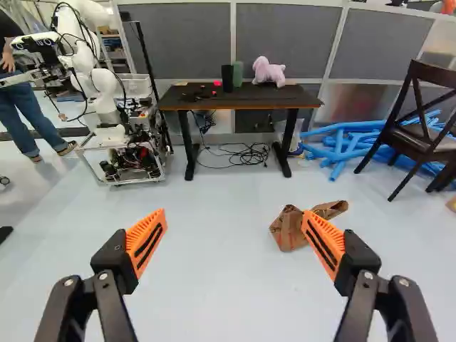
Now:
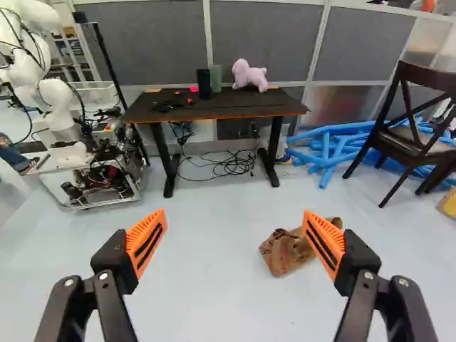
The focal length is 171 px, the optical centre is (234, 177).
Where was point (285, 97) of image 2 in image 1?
[301, 92]
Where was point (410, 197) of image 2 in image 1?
[420, 194]
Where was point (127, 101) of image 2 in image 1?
[159, 92]
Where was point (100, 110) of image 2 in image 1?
[133, 100]
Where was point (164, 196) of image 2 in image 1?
[186, 179]
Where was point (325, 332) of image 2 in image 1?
[326, 300]
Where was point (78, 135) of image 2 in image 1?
[118, 119]
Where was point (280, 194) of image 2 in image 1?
[291, 184]
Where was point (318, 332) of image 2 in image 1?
[319, 300]
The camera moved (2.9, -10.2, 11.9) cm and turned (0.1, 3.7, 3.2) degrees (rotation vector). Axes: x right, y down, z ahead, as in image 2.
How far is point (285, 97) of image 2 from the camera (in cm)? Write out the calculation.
Match in image 1: (301, 92)
Lens distortion: small
Corrected for the turn = (301, 92) rotated by (-0.1, -3.7, -3.2) degrees = (284, 91)
Parallax in y = 91 - 97 = -6 px, too small to triangulate
Depth by eye ≈ 116.7 cm
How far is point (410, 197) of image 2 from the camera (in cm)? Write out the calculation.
Match in image 1: (420, 194)
Lens distortion: too large to triangulate
Depth by eye ≈ 136.0 cm
